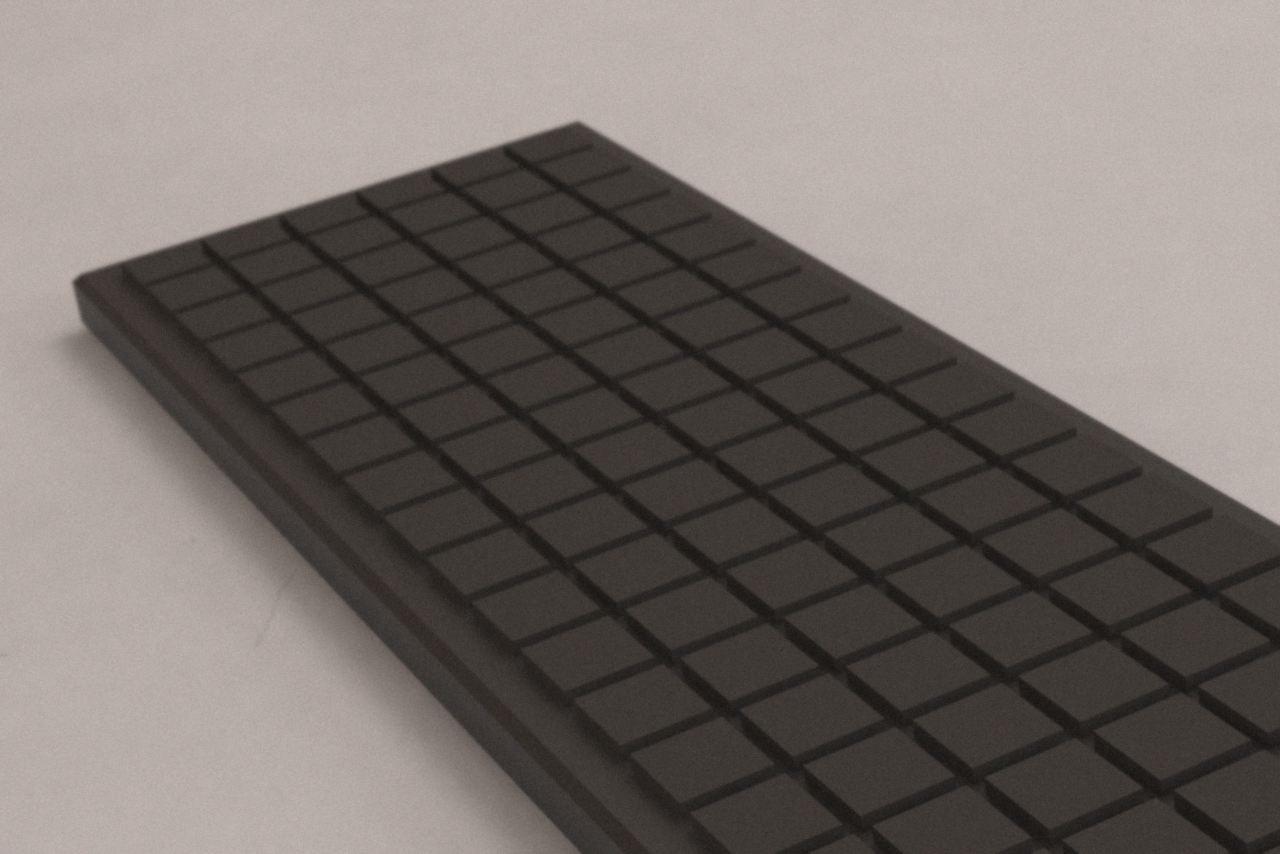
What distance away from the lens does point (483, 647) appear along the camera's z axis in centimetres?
45.2

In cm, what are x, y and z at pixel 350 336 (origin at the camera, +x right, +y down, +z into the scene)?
(-5.9, -1.9, 56.5)

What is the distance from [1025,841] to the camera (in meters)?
0.381

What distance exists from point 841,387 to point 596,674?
0.101 metres

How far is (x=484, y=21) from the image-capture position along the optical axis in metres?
0.787

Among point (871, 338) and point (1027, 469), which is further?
point (871, 338)

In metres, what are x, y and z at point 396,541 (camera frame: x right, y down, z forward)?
(-0.043, 0.020, 0.488)

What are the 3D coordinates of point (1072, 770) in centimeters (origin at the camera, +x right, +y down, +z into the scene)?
(6.2, 4.9, 39.4)

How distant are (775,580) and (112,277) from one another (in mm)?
222

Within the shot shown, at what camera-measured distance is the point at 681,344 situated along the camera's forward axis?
1.779 feet

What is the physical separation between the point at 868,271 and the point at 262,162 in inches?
7.31

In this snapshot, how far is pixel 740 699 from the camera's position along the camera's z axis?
42.3 cm

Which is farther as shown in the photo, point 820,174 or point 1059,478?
point 820,174

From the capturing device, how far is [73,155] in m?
0.731

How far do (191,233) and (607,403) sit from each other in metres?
0.188

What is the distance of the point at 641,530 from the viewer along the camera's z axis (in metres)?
0.474

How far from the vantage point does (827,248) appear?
2.009 feet

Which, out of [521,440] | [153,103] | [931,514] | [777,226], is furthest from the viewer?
[153,103]

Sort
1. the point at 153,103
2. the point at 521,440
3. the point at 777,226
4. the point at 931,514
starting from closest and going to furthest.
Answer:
the point at 931,514 → the point at 521,440 → the point at 777,226 → the point at 153,103

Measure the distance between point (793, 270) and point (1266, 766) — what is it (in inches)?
7.88

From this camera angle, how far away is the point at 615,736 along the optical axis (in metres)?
0.417

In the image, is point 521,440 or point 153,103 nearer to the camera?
point 521,440

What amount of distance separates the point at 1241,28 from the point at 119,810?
0.384 m
